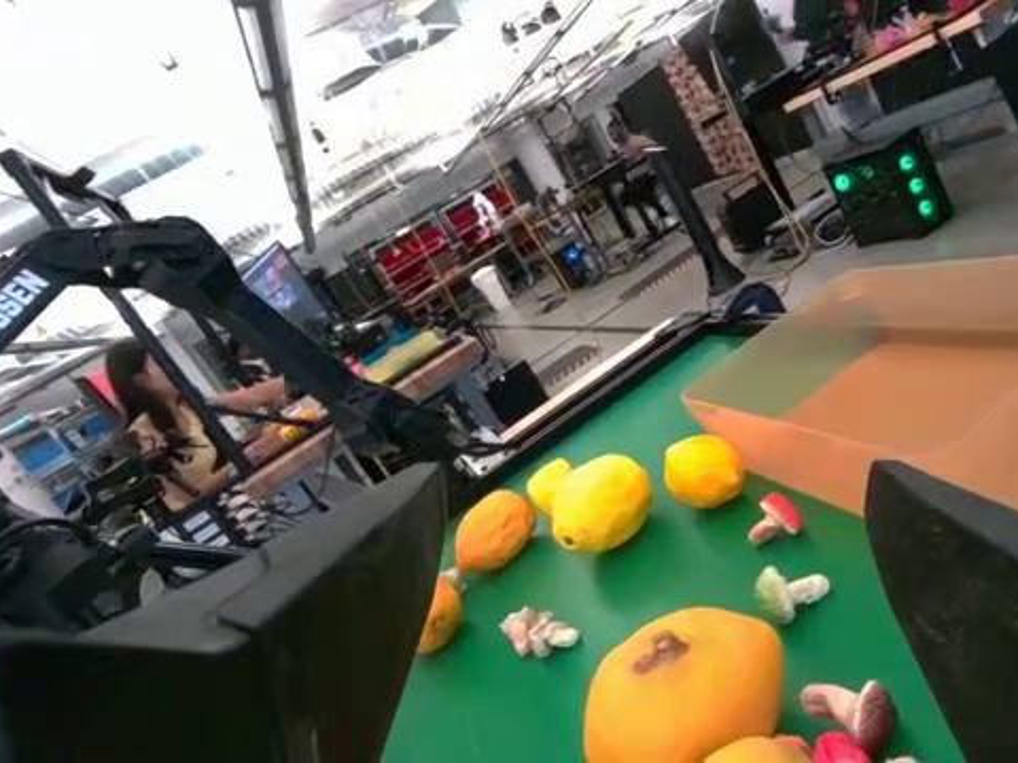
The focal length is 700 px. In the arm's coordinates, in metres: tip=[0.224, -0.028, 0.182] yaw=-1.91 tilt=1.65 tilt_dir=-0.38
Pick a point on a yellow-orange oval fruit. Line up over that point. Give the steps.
Yellow-orange oval fruit: pixel (686, 687)
Going straight down, the gripper lands: below the image
Error right in the image ≈ -0.048 m
Error up in the image ≈ 0.128 m
Image right, in the arm's axes = (cos(yaw), sin(yaw)) = (cos(-1.91), sin(-1.91)) = (-0.333, -0.943)
Image up, in the arm's axes = (-sin(yaw), cos(yaw)) = (0.943, -0.333)
Move = error right · image right + error up · image up = -0.048 · (-0.333, -0.943) + 0.128 · (0.943, -0.333) = (0.137, 0.003) m
New position = tip + move = (0.224, -0.028) + (0.137, 0.003) = (0.361, -0.025) m
Distance to move = √(0.137² + 0.003²) = 0.137 m
Lined up to begin with (within 0.02 m)? 0.137 ≥ 0.02, so no
